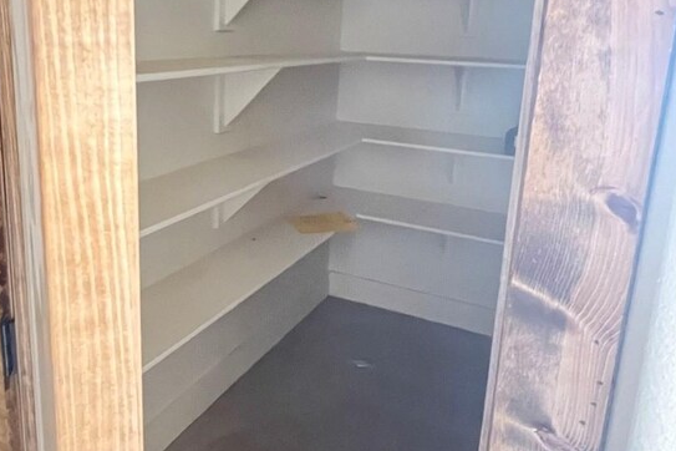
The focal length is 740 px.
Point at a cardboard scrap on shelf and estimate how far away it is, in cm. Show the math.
Position in the image: (324, 222)
Edge pixels: (290, 222), (356, 222)
Apparent size = 356 − 290 = 66 px
True size ≈ 23.8 cm
Distance from the camera = focal length × true size / apparent size = 740 × 23.8 / 66 = 266.8 cm
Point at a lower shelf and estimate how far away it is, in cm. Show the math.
Position in the image: (217, 285)
Edge pixels: (142, 335), (329, 233)
Apparent size = √((329 − 142)² + (335 − 233)²) = 213 px
True size ≈ 63.1 cm
Distance from the camera = focal length × true size / apparent size = 740 × 63.1 / 213 = 219.2 cm
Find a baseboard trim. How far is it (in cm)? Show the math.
Position in the image: (412, 303)
Edge pixels: (330, 282), (492, 323)
Apparent size = √((492 − 330)² + (323 − 282)²) = 167 px
True size ≈ 70.2 cm
Distance from the camera = focal length × true size / apparent size = 740 × 70.2 / 167 = 311.1 cm
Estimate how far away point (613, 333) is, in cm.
88.7
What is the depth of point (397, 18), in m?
2.951
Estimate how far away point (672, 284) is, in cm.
85.9
